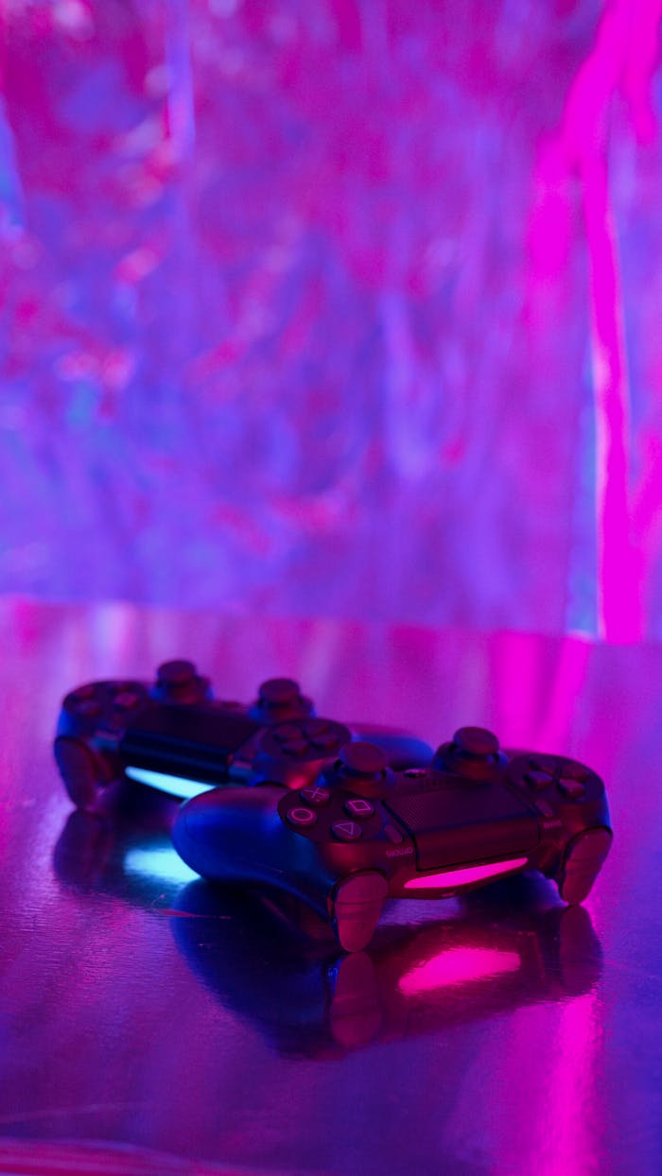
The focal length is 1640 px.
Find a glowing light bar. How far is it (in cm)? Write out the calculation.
Pixel: (464, 875)
Edges: (405, 887), (527, 861)
Size in the image = sqrt((527 - 405)^2 + (887 - 861)^2) = 125 px
Real size: about 4.2 cm
Distance = focal length * real size / size in the image = 1640 * 4.2 / 125 = 55.1 cm
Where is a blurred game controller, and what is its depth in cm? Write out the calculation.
Pixel: (202, 735)
Edges: (58, 735), (428, 746)
Size in the image = sqrt((428 - 58)^2 + (746 - 735)^2) = 370 px
Real size: about 14.4 cm
Distance = focal length * real size / size in the image = 1640 * 14.4 / 370 = 63.8 cm
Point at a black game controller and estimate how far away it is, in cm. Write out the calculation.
Pixel: (406, 829)
Edges: (177, 847), (607, 811)
Size in the image = sqrt((607 - 177)^2 + (847 - 811)^2) = 432 px
Real size: about 14.7 cm
Distance = focal length * real size / size in the image = 1640 * 14.7 / 432 = 55.8 cm
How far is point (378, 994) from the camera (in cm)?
52.2
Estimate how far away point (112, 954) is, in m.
0.540
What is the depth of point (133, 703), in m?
0.654
